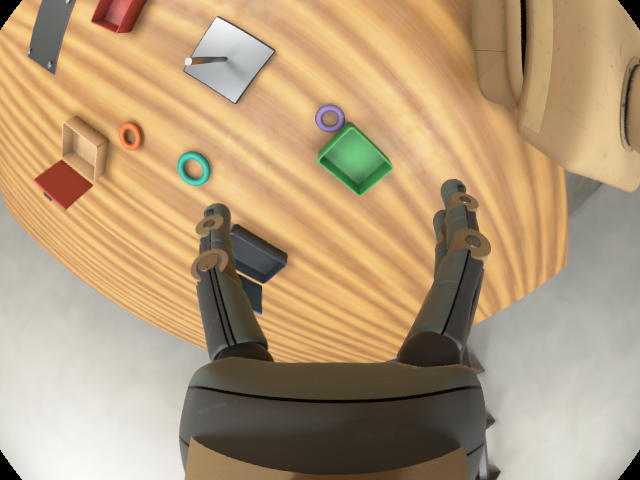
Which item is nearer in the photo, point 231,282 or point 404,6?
point 231,282

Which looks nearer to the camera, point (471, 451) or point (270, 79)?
point (471, 451)

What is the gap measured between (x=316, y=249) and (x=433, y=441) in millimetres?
513

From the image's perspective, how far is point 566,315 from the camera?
40.69 inches

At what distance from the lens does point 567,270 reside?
1172mm

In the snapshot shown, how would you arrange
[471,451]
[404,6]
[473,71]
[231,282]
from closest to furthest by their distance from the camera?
[471,451], [231,282], [404,6], [473,71]

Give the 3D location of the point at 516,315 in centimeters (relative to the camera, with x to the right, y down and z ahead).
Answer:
(175.5, 67.4, 145.3)

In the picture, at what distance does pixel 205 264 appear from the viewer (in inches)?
3.15

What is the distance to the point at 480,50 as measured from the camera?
206 millimetres

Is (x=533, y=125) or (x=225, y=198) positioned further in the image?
(x=225, y=198)

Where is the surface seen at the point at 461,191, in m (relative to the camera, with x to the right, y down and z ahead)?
(0.068, -0.023, 0.095)

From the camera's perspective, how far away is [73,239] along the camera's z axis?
0.552 m

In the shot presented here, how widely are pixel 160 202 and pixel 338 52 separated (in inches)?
18.97

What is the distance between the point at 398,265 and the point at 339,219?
216 mm

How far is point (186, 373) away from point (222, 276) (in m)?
1.878

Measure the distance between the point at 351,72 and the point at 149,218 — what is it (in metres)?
0.562

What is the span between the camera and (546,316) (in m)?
1.198

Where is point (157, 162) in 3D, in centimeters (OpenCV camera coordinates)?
(-33.8, -16.1, 37.9)

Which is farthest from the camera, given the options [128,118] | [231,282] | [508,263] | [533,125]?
[508,263]

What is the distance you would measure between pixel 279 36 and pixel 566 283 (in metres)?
2.462

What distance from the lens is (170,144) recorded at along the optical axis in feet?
1.164

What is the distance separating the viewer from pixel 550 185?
36.4 centimetres

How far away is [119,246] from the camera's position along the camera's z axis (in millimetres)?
561
